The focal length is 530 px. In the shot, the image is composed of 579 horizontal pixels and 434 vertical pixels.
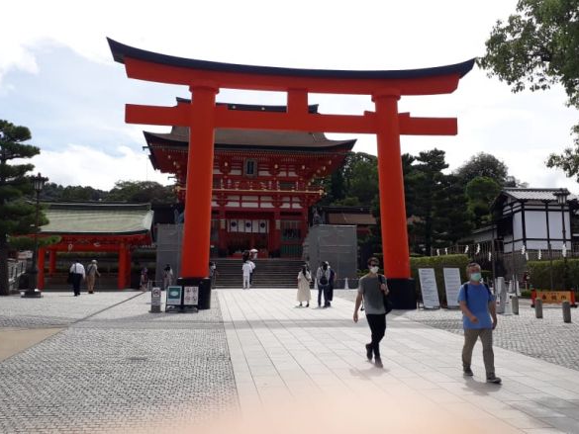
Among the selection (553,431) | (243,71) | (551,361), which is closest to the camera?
(553,431)

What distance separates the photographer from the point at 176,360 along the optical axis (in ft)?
26.2

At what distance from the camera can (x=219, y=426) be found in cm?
471

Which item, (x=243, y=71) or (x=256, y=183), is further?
(x=256, y=183)

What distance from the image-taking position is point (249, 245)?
35623 millimetres

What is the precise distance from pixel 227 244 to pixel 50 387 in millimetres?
28963

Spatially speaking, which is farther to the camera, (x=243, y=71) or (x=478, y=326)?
(x=243, y=71)

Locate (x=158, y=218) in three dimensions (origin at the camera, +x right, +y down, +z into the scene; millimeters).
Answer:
(-9176, 136, 37346)

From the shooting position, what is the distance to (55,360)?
26.3ft

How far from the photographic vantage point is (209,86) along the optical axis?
591 inches

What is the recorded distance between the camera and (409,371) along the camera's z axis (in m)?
7.22

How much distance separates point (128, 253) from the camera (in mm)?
29359

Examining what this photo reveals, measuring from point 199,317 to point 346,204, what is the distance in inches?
1543

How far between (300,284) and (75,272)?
10947mm

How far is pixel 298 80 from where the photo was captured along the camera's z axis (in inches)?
601

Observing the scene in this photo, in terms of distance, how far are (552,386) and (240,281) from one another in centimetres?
2254

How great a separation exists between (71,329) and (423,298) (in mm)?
10017

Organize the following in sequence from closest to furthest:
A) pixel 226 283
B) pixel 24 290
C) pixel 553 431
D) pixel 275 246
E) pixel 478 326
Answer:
pixel 553 431 → pixel 478 326 → pixel 24 290 → pixel 226 283 → pixel 275 246

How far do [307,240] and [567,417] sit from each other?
85.6 feet

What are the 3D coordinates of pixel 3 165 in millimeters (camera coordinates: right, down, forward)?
(-11604, -2090, 21636)

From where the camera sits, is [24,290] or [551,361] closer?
[551,361]

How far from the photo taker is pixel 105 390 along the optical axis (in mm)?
6112

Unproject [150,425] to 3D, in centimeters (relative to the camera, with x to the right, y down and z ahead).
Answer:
(-124, 187, 477)
